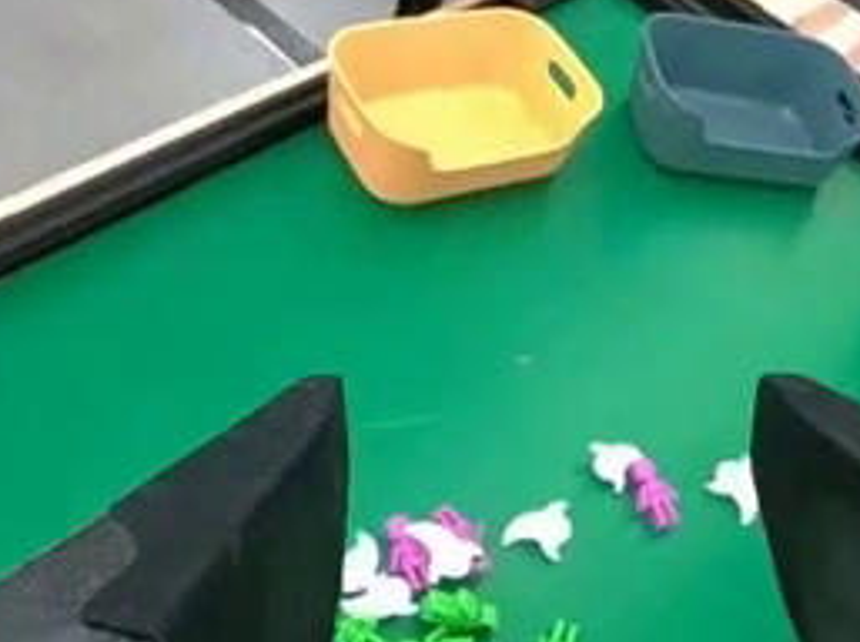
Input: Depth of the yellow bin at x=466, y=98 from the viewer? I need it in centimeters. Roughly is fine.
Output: 71 centimeters
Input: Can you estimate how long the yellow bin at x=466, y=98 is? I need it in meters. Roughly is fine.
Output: 0.17 meters
